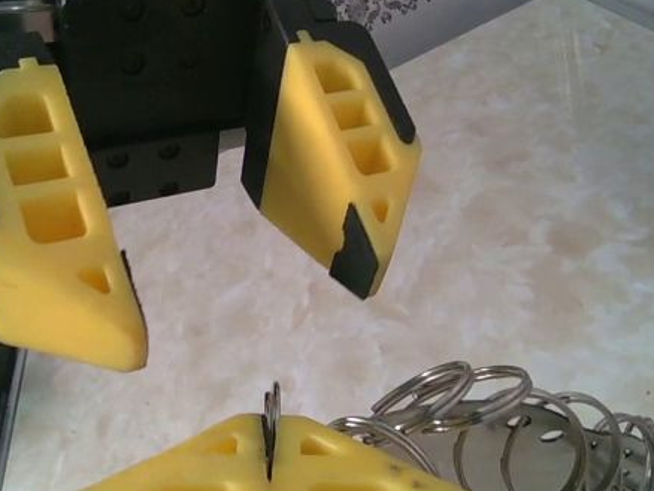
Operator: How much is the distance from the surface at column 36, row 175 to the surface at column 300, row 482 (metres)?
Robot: Straight line: 0.080 m.
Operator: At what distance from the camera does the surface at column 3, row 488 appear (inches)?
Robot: The surface at column 3, row 488 sits about 18.6 in away.
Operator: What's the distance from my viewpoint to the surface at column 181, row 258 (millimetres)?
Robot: Roughly 604 mm.
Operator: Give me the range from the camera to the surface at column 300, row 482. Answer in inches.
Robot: The depth is 2.8 in.
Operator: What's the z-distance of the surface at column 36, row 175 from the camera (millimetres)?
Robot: 111 mm, roughly.
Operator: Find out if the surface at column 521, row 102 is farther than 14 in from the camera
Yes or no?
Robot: Yes.
